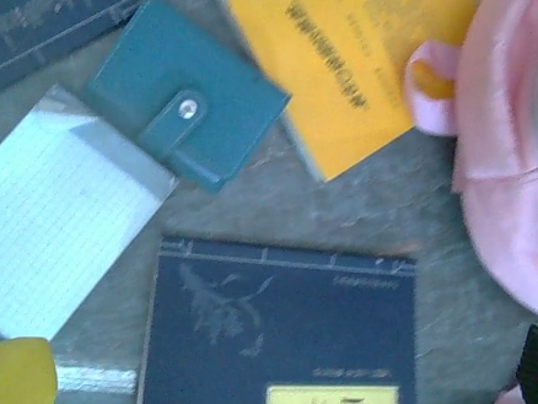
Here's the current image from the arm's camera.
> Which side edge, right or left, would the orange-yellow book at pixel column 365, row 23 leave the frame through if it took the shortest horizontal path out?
right
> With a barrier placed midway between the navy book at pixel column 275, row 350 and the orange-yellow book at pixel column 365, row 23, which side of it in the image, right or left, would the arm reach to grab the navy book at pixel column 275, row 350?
left
